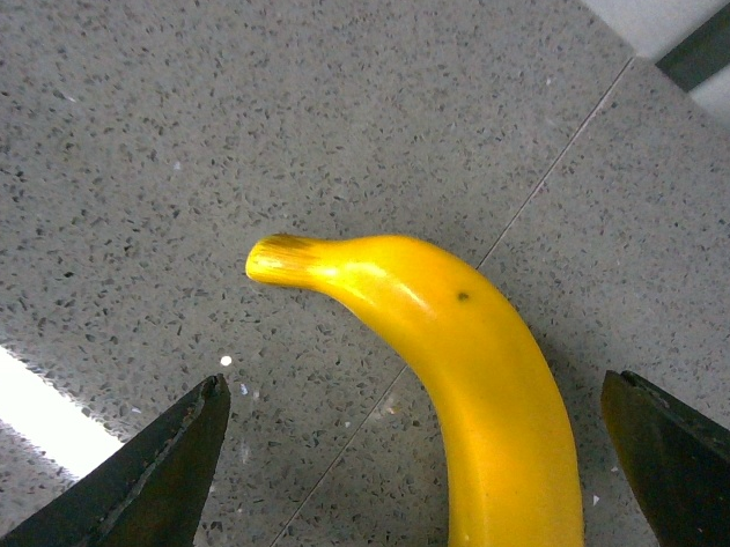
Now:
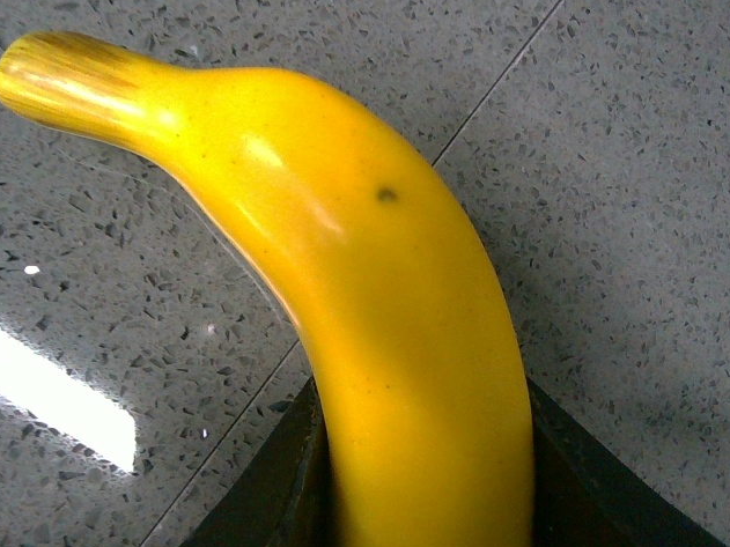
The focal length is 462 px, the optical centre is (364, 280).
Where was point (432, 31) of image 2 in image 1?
[481, 177]
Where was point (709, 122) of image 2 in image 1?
[676, 224]
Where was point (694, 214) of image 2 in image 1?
[670, 288]
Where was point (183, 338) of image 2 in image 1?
[337, 364]
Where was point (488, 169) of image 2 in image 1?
[520, 260]
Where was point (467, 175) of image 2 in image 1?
[507, 264]
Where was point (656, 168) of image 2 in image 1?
[639, 256]
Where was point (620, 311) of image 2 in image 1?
[619, 355]
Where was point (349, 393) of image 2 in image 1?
[448, 385]
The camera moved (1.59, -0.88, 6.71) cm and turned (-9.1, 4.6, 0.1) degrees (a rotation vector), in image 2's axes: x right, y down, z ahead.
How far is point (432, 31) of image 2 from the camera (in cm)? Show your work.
In image 1: (481, 177)
Lens distortion: small
With the camera's turn undone = (481, 177) rotated by (9.1, -4.6, -0.1) degrees = (447, 99)
Parallax in y = 99 − 31 = 68 px
Pixels from centre = 99 − 280 = -181 px
Depth = (focal length × move down − pixels from centre × move ahead) / parallax = (462 × (-0.88) − (-181) × 6.71) / 68 = (-406.56 − (-1214.51)) / 68 = 807.95 / 68 = 11.9 cm
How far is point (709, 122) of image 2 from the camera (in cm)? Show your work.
In image 1: (676, 224)
Lens distortion: small
With the camera's turn undone = (676, 224) rotated by (9.1, -4.6, -0.1) degrees = (633, 152)
Parallax in x = 633 − 709 = -76 px
Pixels from centre = 633 − 364 = 269 px
Depth = (focal length × move right − pixels from centre × move ahead) / parallax = (462 × 1.59 − 269 × 6.71) / (-76) = (734.58 − 1804.99) / (-76) = -1070.41 / (-76) = 14.1 cm
